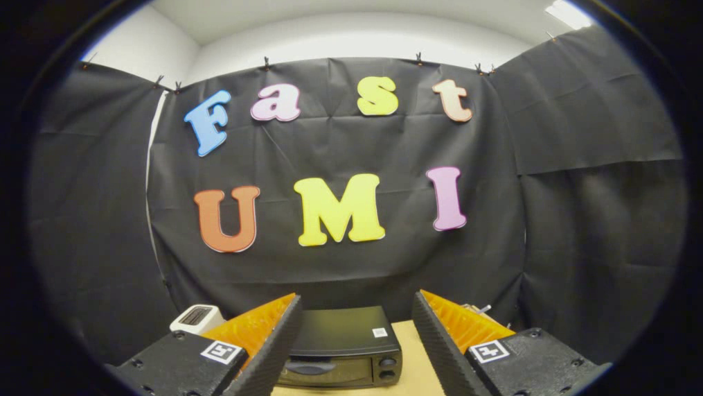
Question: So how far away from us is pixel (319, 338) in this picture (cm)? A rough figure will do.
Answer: Around 41 cm.

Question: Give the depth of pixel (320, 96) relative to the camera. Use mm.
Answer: Around 950 mm.

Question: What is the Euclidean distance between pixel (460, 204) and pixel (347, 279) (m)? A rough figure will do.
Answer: Around 0.60 m.

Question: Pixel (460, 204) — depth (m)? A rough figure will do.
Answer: Around 0.88 m.

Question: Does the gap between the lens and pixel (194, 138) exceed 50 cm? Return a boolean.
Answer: True

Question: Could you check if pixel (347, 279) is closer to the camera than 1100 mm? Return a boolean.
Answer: True

